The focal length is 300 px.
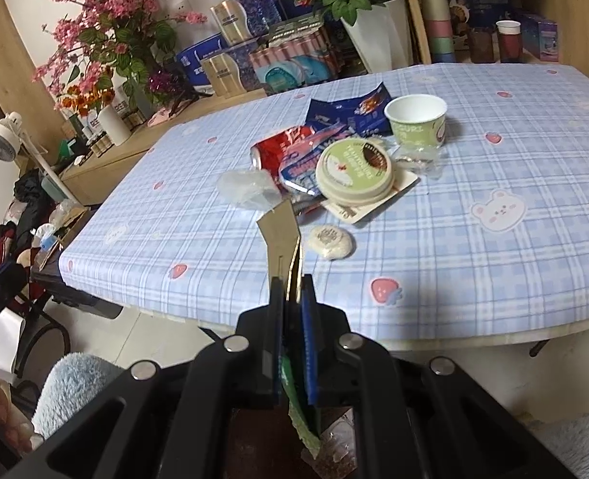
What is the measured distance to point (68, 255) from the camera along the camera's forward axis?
53.3 cm

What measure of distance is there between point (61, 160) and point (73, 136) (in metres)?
0.186

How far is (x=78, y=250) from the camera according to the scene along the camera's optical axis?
20.80 inches

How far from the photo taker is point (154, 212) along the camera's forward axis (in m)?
0.502

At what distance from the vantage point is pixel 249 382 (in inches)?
2.83

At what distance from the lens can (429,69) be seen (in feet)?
1.738

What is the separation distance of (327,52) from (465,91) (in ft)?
1.205

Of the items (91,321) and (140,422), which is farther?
(91,321)

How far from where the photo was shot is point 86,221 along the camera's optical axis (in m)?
1.015

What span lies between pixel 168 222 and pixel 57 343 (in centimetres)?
130.5

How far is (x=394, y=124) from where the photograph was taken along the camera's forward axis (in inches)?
13.61

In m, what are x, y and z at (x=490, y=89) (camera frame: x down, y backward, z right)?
(-0.267, -0.408, 0.366)

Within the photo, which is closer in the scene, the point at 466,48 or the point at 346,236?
the point at 346,236

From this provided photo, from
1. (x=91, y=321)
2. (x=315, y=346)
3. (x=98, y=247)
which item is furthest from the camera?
(x=91, y=321)

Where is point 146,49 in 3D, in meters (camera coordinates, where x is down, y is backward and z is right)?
(-0.763, -0.916, -0.609)

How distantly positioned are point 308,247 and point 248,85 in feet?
2.572

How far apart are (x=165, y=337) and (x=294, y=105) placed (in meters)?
0.859

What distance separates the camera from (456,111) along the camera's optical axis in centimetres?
39.5

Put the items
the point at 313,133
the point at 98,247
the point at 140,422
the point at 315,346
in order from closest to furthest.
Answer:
the point at 140,422 → the point at 315,346 → the point at 313,133 → the point at 98,247

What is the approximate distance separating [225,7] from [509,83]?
824mm

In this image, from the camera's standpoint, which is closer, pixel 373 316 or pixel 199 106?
pixel 373 316

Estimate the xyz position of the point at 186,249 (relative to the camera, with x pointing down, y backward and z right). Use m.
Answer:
(0.015, -0.395, -0.150)

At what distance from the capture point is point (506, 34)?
429 mm
